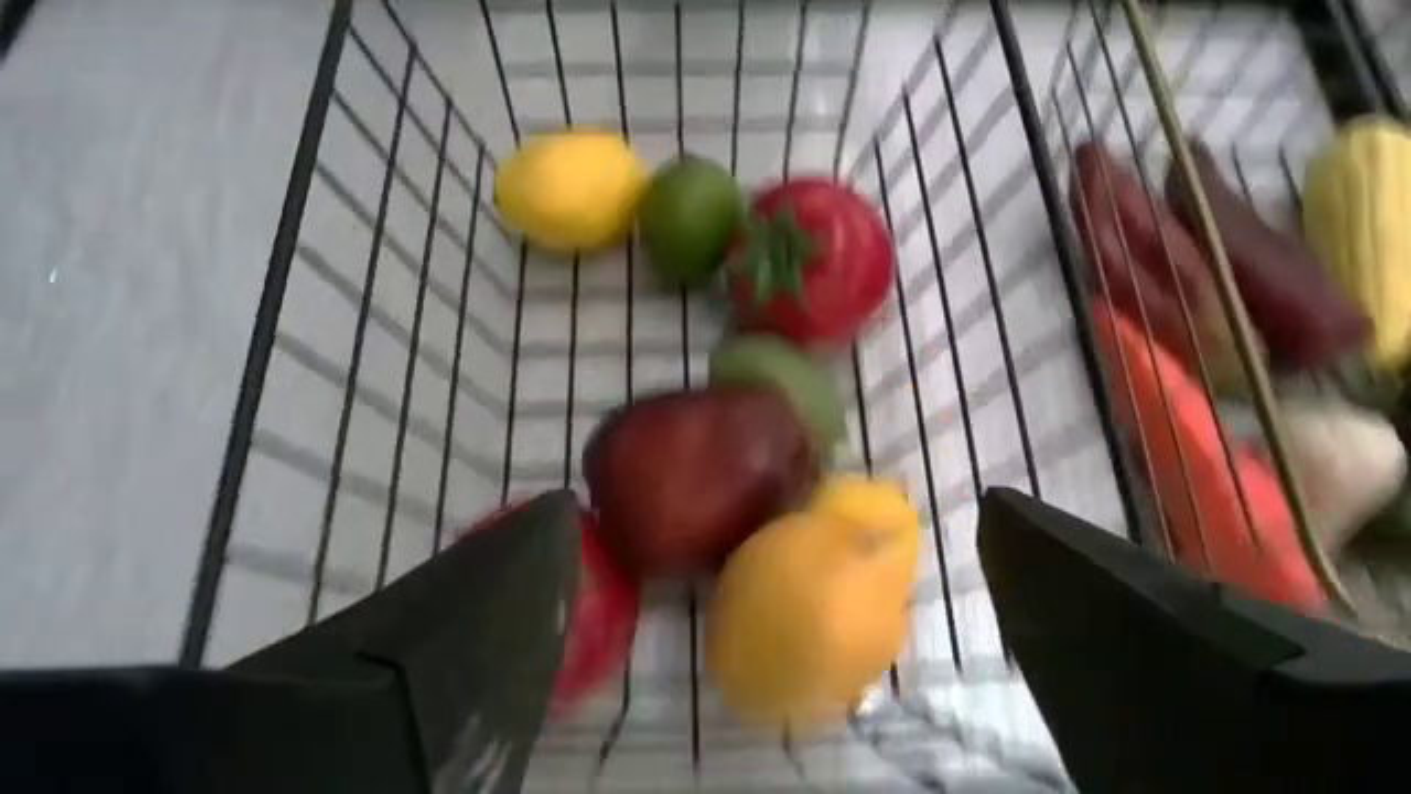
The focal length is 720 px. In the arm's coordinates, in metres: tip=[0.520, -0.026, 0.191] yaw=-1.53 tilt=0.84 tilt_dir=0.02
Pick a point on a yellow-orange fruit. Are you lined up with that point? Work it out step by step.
Yellow-orange fruit: at (810, 596)
Going straight down, the gripper lands at: (734, 642)
Gap right in the image ≈ 0.020 m
Gap up in the image ≈ 0.010 m
Image right, in the arm's axes = (cos(yaw), sin(yaw)) = (cos(-1.53), sin(-1.53)) = (0.041, -0.999)
Image up, in the arm's axes = (-sin(yaw), cos(yaw)) = (0.999, 0.041)
Move = gap right · image right + gap up · image up = 0.020 · (0.041, -0.999) + 0.010 · (0.999, 0.041) = (0.011, -0.020) m
Target = tip + move = (0.520, -0.026) + (0.011, -0.020) = (0.531, -0.046) m
Distance to move = √(0.011² + (-0.020)²) = 0.023 m
Lined up (within 0.02 m)? 0.023 ≥ 0.02, so no
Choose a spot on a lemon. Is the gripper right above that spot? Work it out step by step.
Lemon: at (569, 186)
Going straight down, the gripper lands at: (734, 642)
Gap right in the image ≈ -0.067 m
Gap up in the image ≈ 0.186 m
Image right, in the arm's axes = (cos(yaw), sin(yaw)) = (cos(-1.53), sin(-1.53)) = (0.041, -0.999)
Image up, in the arm's axes = (-sin(yaw), cos(yaw)) = (0.999, 0.041)
Move = gap right · image right + gap up · image up = -0.067 · (0.041, -0.999) + 0.186 · (0.999, 0.041) = (0.183, 0.075) m
Target = tip + move = (0.520, -0.026) + (0.183, 0.075) = (0.703, 0.049) m
Distance to move = √(0.183² + 0.075²) = 0.198 m
Lined up (within 0.02 m)? 0.198 ≥ 0.02, so no
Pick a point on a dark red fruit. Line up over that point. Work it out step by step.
Dark red fruit: at (695, 473)
Going straight down, the gripper lands at: (734, 642)
Gap right in the image ≈ -0.012 m
Gap up in the image ≈ 0.049 m
Image right, in the arm's axes = (cos(yaw), sin(yaw)) = (cos(-1.53), sin(-1.53)) = (0.041, -0.999)
Image up, in the arm's axes = (-sin(yaw), cos(yaw)) = (0.999, 0.041)
Move = gap right · image right + gap up · image up = -0.012 · (0.041, -0.999) + 0.049 · (0.999, 0.041) = (0.048, 0.014) m
Target = tip + move = (0.520, -0.026) + (0.048, 0.014) = (0.568, -0.012) m
Distance to move = √(0.048² + 0.014²) = 0.050 m
Lined up already (within 0.02 m)? 0.050 ≥ 0.02, so no
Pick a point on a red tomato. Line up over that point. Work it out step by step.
Red tomato: at (810, 256)
Going straight down, the gripper lands at: (734, 642)
Gap right in the image ≈ 0.030 m
Gap up in the image ≈ 0.140 m
Image right, in the arm's axes = (cos(yaw), sin(yaw)) = (cos(-1.53), sin(-1.53)) = (0.041, -0.999)
Image up, in the arm's axes = (-sin(yaw), cos(yaw)) = (0.999, 0.041)
Move = gap right · image right + gap up · image up = 0.030 · (0.041, -0.999) + 0.140 · (0.999, 0.041) = (0.141, -0.024) m
Target = tip + move = (0.520, -0.026) + (0.141, -0.024) = (0.661, -0.050) m
Distance to move = √(0.141² + (-0.024)²) = 0.143 m
Lined up already (within 0.02 m)? 0.143 ≥ 0.02, so no
